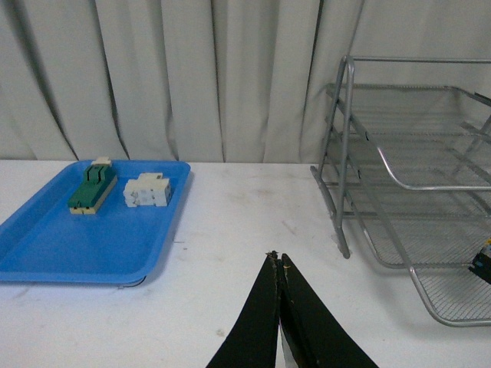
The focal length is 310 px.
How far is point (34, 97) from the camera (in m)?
0.610
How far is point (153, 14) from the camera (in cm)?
52.3
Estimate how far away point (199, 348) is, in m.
0.346
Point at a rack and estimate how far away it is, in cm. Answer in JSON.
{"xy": [343, 161], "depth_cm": 46.7}
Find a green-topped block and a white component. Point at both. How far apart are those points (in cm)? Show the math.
Green-topped block: pixel (93, 188), depth ≈ 57.3 cm
White component: pixel (147, 189), depth ≈ 55.1 cm
Gap in the image plane ≈ 11.0 cm
Depth gap = 57.3 − 55.1 = 2.2 cm
Straight-line distance = √(gap in the image plane² + depth gap²) = √(11.0² + 2.2²) = 11.2 cm
